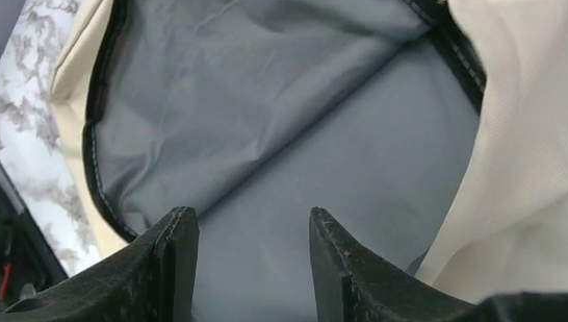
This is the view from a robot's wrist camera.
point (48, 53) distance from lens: 54cm.
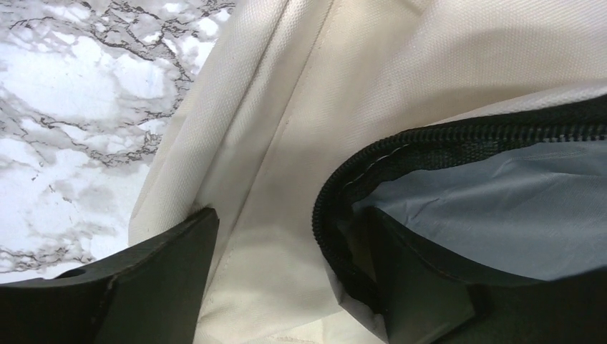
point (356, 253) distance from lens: 14cm.
